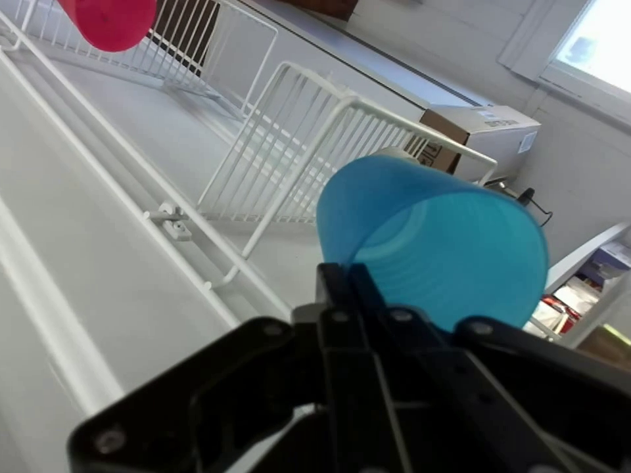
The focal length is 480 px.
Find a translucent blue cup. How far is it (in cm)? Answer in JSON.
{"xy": [447, 242], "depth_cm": 20.0}
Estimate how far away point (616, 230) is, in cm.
122.6
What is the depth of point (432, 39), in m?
1.762
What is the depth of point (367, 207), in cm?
17.1
